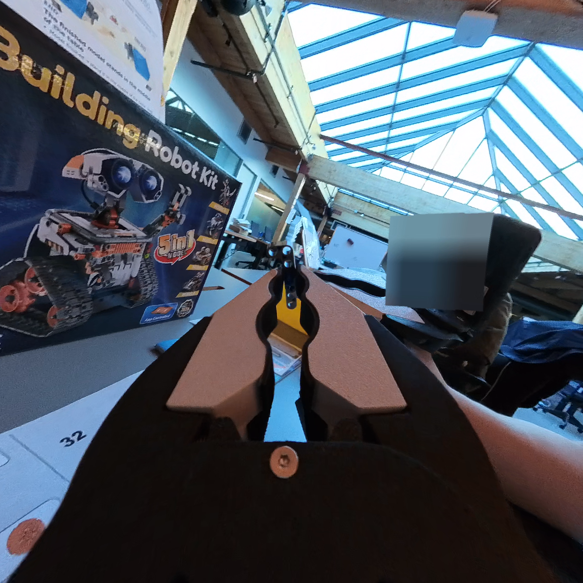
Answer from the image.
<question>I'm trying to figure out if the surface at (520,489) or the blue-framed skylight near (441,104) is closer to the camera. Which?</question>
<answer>The surface at (520,489) is closer to the camera.</answer>
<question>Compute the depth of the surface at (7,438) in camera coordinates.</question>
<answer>14.2 centimeters or so.</answer>
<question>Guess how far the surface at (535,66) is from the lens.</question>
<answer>Estimated at 370.8 centimeters.</answer>
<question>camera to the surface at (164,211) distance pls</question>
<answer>Estimated at 25.9 centimeters.</answer>
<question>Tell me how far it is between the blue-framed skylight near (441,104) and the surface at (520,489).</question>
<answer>It's about 671.8 centimeters.</answer>
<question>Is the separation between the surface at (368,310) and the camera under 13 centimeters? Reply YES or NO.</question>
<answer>NO</answer>
